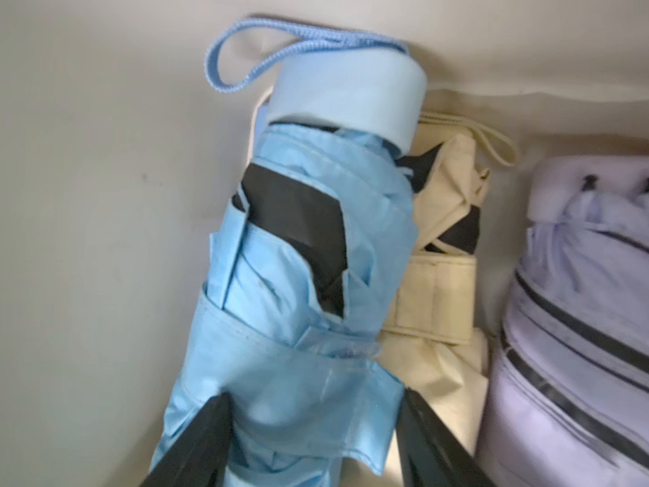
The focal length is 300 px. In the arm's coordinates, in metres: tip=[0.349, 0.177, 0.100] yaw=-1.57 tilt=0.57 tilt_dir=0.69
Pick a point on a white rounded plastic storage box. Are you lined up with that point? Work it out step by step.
White rounded plastic storage box: pixel (72, 143)
Going straight down, the gripper lands at: (312, 409)
Offset right in the picture ≈ -0.059 m
Offset up in the picture ≈ 0.075 m
Picture right, in the arm's axes = (cos(yaw), sin(yaw)) = (cos(-1.57), sin(-1.57)) = (0.001, -1.000)
Picture up, in the arm's axes = (-sin(yaw), cos(yaw)) = (1.000, 0.001)
Move = offset right * picture right + offset up * picture up = -0.059 * (0.001, -1.000) + 0.075 * (1.000, 0.001) = (0.075, 0.059) m
Goal = tip + move = (0.349, 0.177) + (0.075, 0.059) = (0.424, 0.236) m
Distance to move = sqrt(0.075^2 + 0.059^2) = 0.095 m
Lined up (within 0.02 m)? 0.095 >= 0.02, so no
